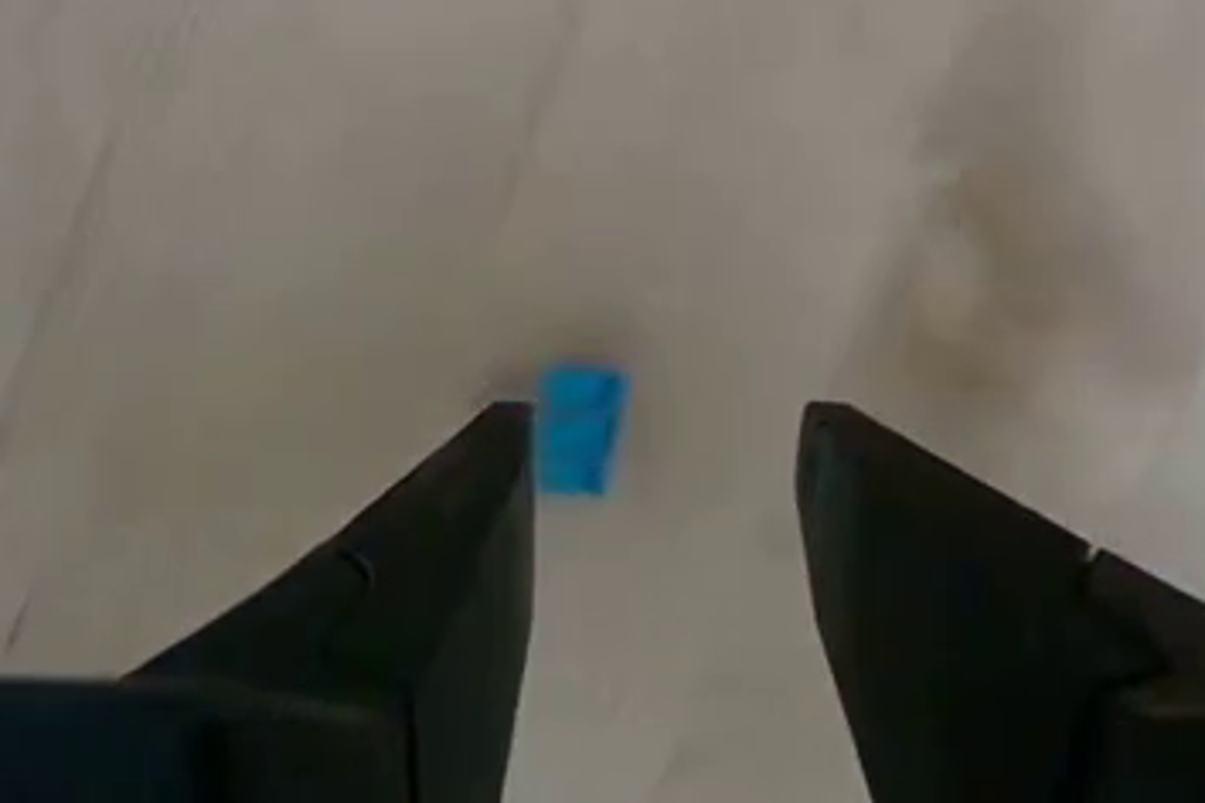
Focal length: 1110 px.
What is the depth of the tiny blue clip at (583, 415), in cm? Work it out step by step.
Physical span ≈ 1.8 cm
Edge pixels: (583, 362), (583, 498)
Span in pixels = 498 - 362 = 136 px
Depth = focal length × physical span / span in pixels = 1110 × 1.8 / 136 = 14.7 cm
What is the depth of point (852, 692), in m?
0.091
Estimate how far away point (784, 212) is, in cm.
14.5
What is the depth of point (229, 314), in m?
0.140
